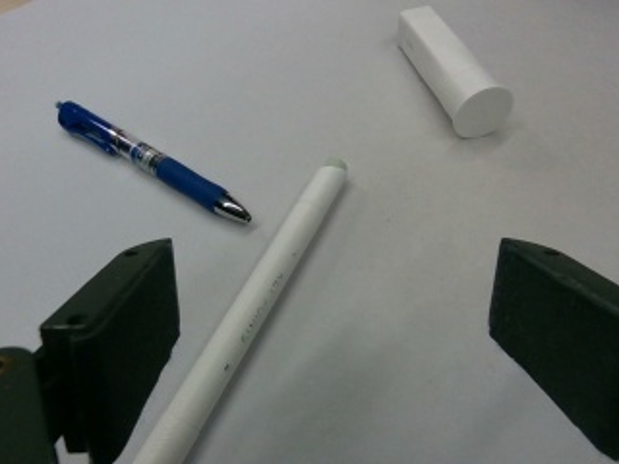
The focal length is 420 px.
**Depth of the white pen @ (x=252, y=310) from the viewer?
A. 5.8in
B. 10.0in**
A

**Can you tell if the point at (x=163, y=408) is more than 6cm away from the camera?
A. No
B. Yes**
B

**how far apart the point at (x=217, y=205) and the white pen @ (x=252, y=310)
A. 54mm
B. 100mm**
A

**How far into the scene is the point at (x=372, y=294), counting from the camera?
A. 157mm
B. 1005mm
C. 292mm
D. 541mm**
A

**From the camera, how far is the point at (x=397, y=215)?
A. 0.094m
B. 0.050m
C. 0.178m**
C

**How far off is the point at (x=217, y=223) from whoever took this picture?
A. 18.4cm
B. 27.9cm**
A

